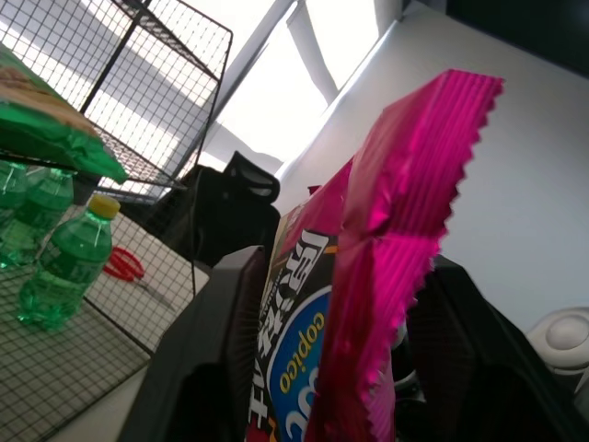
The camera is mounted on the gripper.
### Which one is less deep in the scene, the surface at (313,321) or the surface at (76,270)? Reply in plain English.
When the surface at (313,321) and the surface at (76,270) are compared by distance to the camera, the closer is the surface at (313,321).

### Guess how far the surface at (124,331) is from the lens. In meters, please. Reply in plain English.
In this image, the depth of the surface at (124,331) is roughly 0.475 meters.

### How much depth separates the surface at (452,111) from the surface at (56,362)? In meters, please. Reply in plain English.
The surface at (56,362) is farther from the camera than the surface at (452,111) by 0.306 meters.

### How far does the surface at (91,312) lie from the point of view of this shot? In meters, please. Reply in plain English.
The surface at (91,312) lies at roughly 0.469 meters from the camera.

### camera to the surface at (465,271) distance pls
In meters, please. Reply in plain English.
Measured from the camera, the surface at (465,271) is 0.079 meters away.

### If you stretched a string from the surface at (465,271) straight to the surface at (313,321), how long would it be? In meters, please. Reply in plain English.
In the real scene, the surface at (465,271) and the surface at (313,321) are separated by 0.038 meters, point to point.

